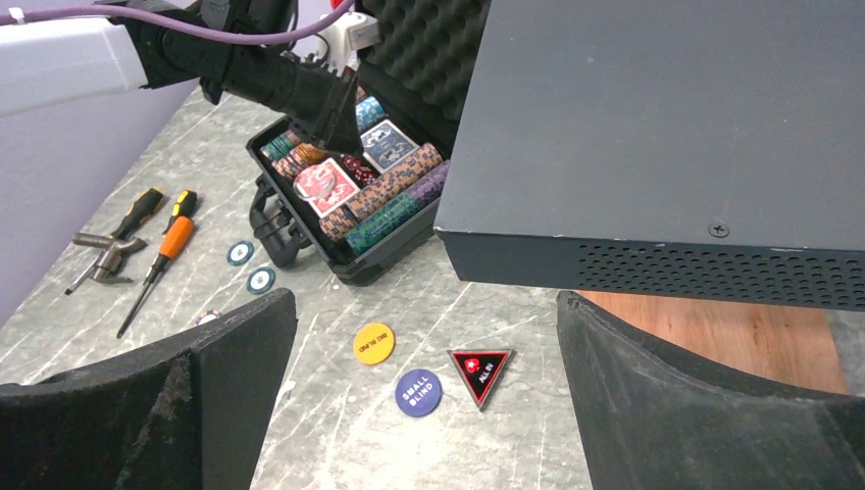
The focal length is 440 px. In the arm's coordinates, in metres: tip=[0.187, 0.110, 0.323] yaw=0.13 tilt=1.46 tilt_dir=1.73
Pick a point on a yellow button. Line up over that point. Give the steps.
Yellow button: at (373, 339)
Where the gripper would land: (520, 449)
Error right in the image ≈ -0.152 m
Error up in the image ≈ 0.119 m
Image right, in the arm's axes = (cos(yaw), sin(yaw)) = (cos(0.13), sin(0.13)) = (0.992, 0.130)
Image up, in the arm's axes = (-sin(yaw), cos(yaw)) = (-0.130, 0.992)
Move = error right × image right + error up × image up = -0.152 × (0.992, 0.130) + 0.119 × (-0.130, 0.992) = (-0.166, 0.098) m
Goal = tip + move = (0.187, 0.110) + (-0.166, 0.098) = (0.021, 0.208) m
Distance to move = √((-0.166)² + 0.098²) = 0.193 m
Already lined up (within 0.02 m)? 0.193 ≥ 0.02, so no
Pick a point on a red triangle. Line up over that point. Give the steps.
Red triangle: at (478, 364)
Where the gripper would land: (520, 449)
Error right in the image ≈ -0.034 m
Error up in the image ≈ 0.080 m
Image right, in the arm's axes = (cos(yaw), sin(yaw)) = (cos(0.13), sin(0.13)) = (0.992, 0.130)
Image up, in the arm's axes = (-sin(yaw), cos(yaw)) = (-0.130, 0.992)
Move = error right × image right + error up × image up = -0.034 × (0.992, 0.130) + 0.080 × (-0.130, 0.992) = (-0.044, 0.075) m
Goal = tip + move = (0.187, 0.110) + (-0.044, 0.075) = (0.143, 0.185) m
Distance to move = √((-0.044)² + 0.075²) = 0.087 m
Already lined up (within 0.02 m)? 0.087 ≥ 0.02, so no
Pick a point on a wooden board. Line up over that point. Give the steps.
Wooden board: at (770, 341)
Where the gripper would land: (520, 449)
Error right in the image ≈ 0.232 m
Error up in the image ≈ 0.079 m
Image right, in the arm's axes = (cos(yaw), sin(yaw)) = (cos(0.13), sin(0.13)) = (0.992, 0.130)
Image up, in the arm's axes = (-sin(yaw), cos(yaw)) = (-0.130, 0.992)
Move = error right × image right + error up × image up = 0.232 × (0.992, 0.130) + 0.079 × (-0.130, 0.992) = (0.220, 0.109) m
Goal = tip + move = (0.187, 0.110) + (0.220, 0.109) = (0.407, 0.219) m
Distance to move = √(0.220² + 0.109²) = 0.246 m
Already lined up (within 0.02 m)? 0.246 ≥ 0.02, so no
